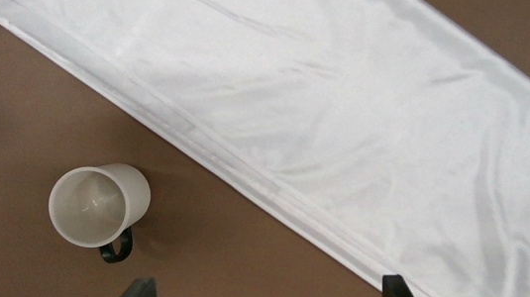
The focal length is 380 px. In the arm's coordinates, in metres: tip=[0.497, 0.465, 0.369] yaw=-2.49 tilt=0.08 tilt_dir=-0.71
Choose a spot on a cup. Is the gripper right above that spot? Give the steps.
Cup: pixel (97, 202)
Where the gripper would land: (291, 177)
Error right in the image ~ -0.264 m
Error up in the image ~ -0.031 m
Image right, in the arm's axes = (cos(yaw), sin(yaw)) = (cos(-2.49), sin(-2.49)) = (-0.795, -0.606)
Image up, in the arm's axes = (-sin(yaw), cos(yaw)) = (0.606, -0.795)
Move = error right * image right + error up * image up = -0.264 * (-0.795, -0.606) + (-0.031) * (0.606, -0.795) = (0.191, 0.185) m
New position = tip + move = (0.497, 0.465) + (0.191, 0.185) = (0.688, 0.650) m
Length of the move = sqrt(0.191**2 + 0.185**2) = 0.266 m
Lined up (within 0.02 m)? 0.266 >= 0.02, so no
